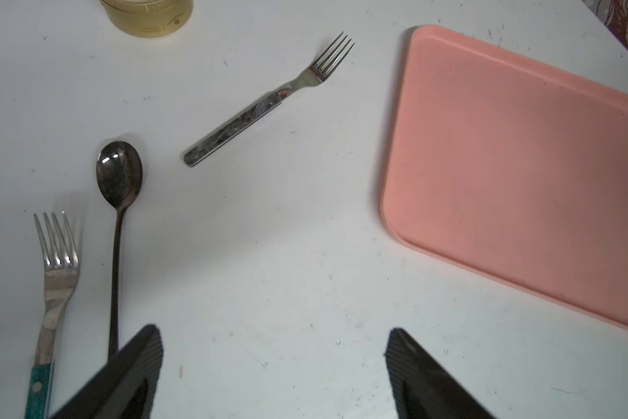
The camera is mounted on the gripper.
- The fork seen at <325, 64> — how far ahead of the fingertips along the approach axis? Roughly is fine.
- 29 centimeters
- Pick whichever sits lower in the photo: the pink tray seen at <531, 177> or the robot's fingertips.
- the robot's fingertips
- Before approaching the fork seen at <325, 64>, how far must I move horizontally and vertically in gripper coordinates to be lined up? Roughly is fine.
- right 6 centimeters, up 6 centimeters
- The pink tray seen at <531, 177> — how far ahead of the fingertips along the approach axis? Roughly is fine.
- 21 centimeters
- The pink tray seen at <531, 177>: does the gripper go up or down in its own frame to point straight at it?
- down
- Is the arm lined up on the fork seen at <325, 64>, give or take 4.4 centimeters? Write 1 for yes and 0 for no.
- 0
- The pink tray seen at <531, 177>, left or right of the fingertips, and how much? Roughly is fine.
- right 28 centimeters
